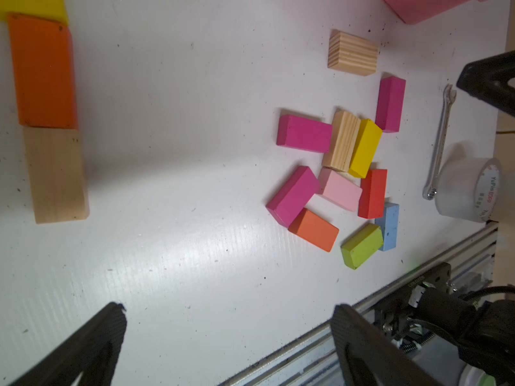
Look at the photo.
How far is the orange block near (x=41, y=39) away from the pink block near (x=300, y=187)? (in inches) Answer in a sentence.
The real-world distance between the orange block near (x=41, y=39) and the pink block near (x=300, y=187) is approximately 8.9 inches.
